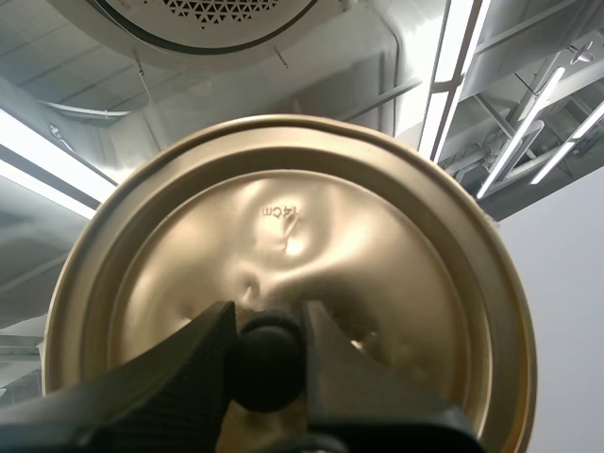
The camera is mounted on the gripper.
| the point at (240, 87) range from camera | 1.78 meters |
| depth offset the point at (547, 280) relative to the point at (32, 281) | -1.51 meters |
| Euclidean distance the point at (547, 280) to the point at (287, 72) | 1.49 meters |
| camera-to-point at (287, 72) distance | 1.80 meters |
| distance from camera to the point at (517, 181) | 3.99 meters |
